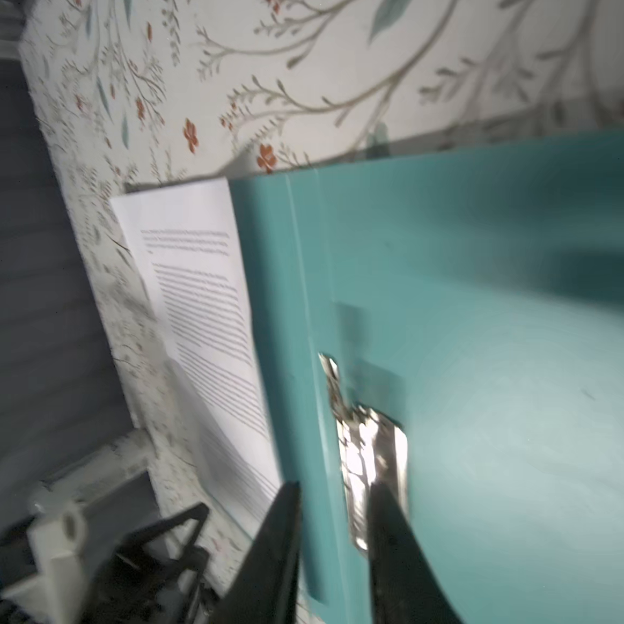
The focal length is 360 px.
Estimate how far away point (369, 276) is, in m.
0.150
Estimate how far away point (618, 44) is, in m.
0.080
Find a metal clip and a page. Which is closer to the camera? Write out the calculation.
Metal clip: at (374, 443), depth ≈ 17.6 cm
Page: at (177, 221), depth ≈ 26.2 cm
Depths: 17.6 < 26.2
Closer to the camera: metal clip
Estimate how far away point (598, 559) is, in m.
0.116
